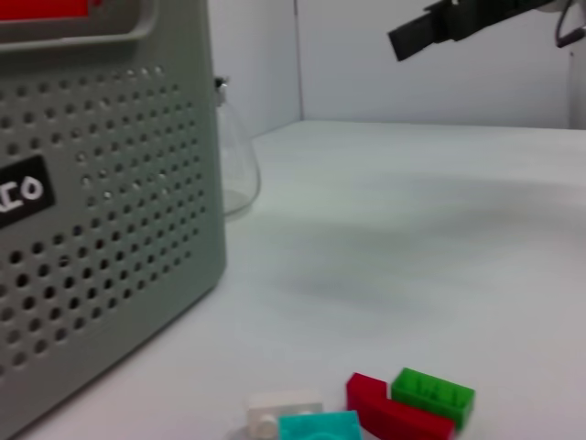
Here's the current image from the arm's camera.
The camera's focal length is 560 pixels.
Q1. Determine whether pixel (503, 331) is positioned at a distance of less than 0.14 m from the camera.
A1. no

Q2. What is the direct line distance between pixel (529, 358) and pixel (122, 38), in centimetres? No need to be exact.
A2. 24 cm

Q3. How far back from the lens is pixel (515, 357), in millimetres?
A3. 278 mm

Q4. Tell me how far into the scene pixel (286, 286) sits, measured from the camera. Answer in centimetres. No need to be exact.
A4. 36 cm

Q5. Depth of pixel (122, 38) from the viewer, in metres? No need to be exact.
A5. 0.25 m

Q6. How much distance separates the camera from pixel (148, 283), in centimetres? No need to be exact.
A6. 29 cm

